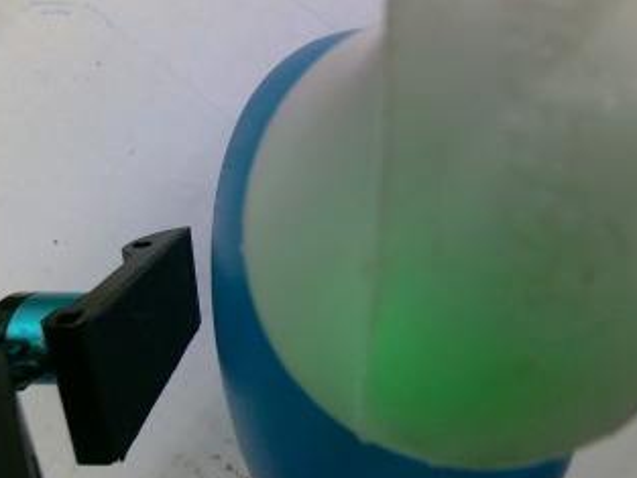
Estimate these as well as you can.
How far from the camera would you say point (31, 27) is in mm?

237

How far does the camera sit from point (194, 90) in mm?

232

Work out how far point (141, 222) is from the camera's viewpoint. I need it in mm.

224

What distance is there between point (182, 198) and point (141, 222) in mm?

23

